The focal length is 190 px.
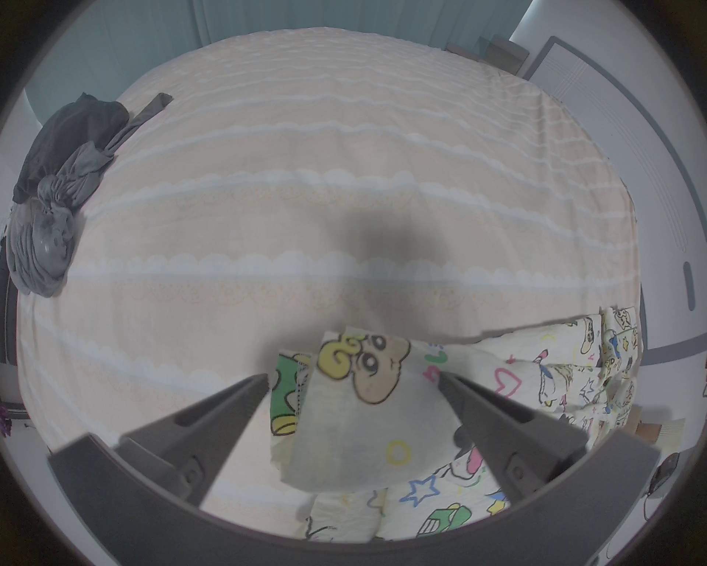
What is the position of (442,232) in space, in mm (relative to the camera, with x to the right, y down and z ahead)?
(70, -40, 139)

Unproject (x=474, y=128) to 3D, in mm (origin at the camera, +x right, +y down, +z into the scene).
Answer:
(181, -229, 204)

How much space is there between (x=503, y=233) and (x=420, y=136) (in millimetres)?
135

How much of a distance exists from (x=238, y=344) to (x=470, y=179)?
247mm

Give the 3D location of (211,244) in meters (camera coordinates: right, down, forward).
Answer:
(-0.100, -0.027, 0.115)

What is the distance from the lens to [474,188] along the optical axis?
0.526 feet

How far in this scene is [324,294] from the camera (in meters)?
0.115

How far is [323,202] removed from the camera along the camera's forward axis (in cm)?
13.2

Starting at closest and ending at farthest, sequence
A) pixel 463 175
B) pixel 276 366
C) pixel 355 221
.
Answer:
pixel 276 366 < pixel 355 221 < pixel 463 175

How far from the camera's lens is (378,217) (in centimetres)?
13.4

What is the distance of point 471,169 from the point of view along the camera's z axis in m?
0.169

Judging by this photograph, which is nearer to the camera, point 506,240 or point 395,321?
point 395,321

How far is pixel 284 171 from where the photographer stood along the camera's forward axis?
0.137 m

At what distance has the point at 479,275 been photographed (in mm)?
133

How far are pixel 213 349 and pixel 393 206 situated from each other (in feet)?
0.525

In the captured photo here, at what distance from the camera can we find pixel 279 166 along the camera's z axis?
13.9cm

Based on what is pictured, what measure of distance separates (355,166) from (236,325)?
0.493ft

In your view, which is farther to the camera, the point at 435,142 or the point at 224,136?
the point at 435,142

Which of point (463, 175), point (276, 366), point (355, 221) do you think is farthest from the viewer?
point (463, 175)

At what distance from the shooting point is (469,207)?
0.151 m

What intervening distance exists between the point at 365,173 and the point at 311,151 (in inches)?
2.11

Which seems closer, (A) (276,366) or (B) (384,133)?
(A) (276,366)

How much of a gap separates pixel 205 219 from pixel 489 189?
0.880 feet
